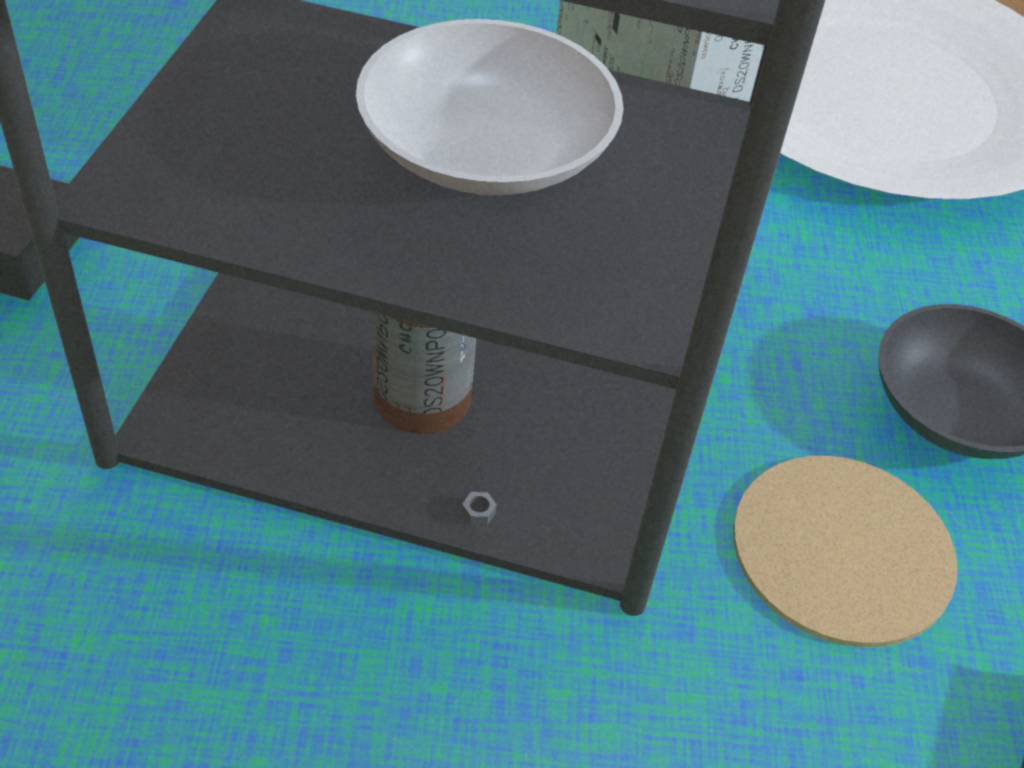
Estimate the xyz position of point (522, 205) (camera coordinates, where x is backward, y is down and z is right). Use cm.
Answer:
(-48.5, -6.8, 0.4)

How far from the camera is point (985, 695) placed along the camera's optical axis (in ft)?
1.723

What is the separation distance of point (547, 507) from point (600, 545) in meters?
0.030

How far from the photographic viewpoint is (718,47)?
22.27 inches

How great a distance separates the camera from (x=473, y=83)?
523 mm

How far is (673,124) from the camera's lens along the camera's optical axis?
52.5 centimetres

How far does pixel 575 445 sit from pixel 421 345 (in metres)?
0.094

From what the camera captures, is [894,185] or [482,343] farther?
[894,185]

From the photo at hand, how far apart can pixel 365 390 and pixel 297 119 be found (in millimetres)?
143

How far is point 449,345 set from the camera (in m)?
0.544

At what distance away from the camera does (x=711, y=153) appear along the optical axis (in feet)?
1.688

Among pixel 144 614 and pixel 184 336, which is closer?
pixel 144 614

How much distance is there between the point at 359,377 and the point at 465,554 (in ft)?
0.357

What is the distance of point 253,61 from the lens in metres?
0.532

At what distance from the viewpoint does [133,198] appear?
18.53 inches

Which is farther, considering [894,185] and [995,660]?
[894,185]

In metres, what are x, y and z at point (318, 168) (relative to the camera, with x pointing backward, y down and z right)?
(-0.490, -0.083, -0.075)

